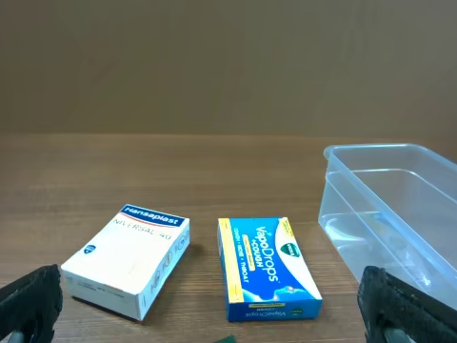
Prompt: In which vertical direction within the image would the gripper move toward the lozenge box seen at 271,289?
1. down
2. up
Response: 1

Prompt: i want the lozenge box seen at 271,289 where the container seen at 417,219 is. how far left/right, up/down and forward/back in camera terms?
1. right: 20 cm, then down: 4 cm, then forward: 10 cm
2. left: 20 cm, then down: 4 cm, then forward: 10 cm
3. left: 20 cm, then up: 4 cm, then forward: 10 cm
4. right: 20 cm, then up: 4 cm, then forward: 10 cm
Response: 4

